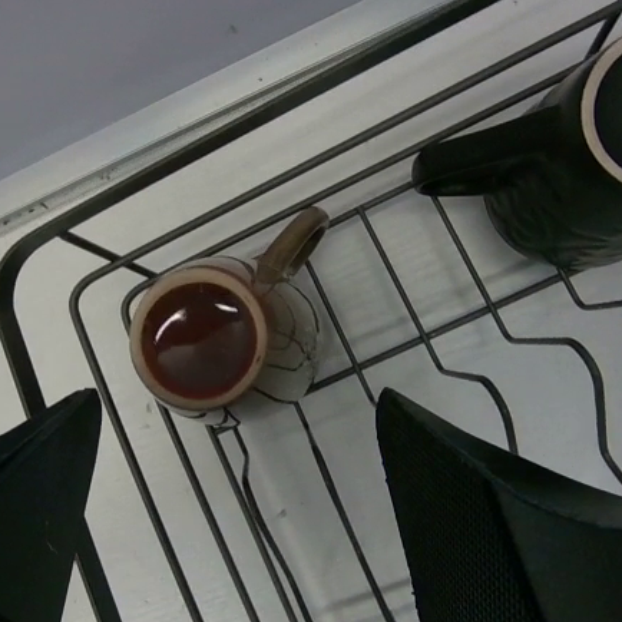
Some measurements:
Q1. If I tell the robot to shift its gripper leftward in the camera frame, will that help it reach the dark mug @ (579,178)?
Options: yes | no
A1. no

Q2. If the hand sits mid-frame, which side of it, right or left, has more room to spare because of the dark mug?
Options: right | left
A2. left

